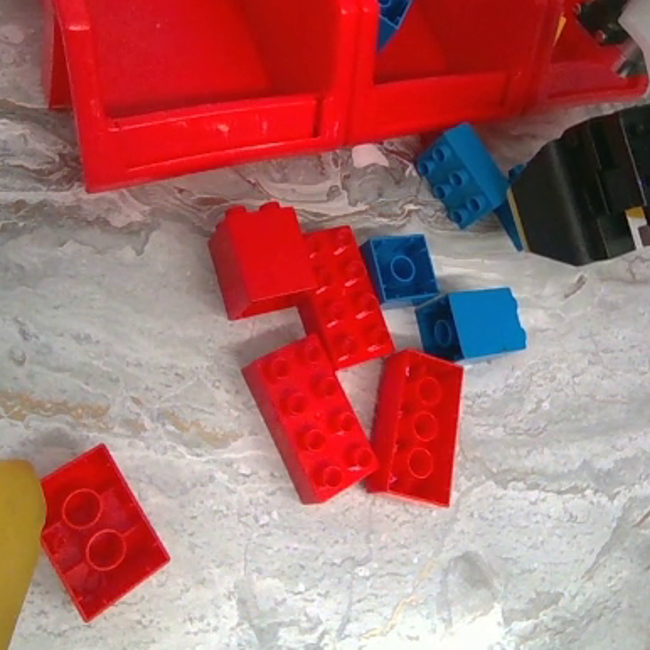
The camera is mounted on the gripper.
Prompt: Which is closer to where the photo was taken from, the bright red plastic tray seen at x=211, y=9 or the red lego seen at x=416, y=410?
Response: red lego

Prompt: Check whether the width of the red lego seen at x=416, y=410 is under 0.09 m. True or false?
Response: true

Prompt: Length of the straight line joining the bright red plastic tray seen at x=211, y=9 and the red plastic brick seen at x=100, y=539? [meters] A rough figure will do. Just the number.
Response: 0.26

Prompt: Could you tell me how long the red lego seen at x=416, y=410 is in the real world? [meters] A rough figure will do. Just the number.
Response: 0.06

Prompt: Longest visible extent of the red plastic brick seen at x=100, y=539? [meters] A rough figure will do. Just the number.
Response: 0.05

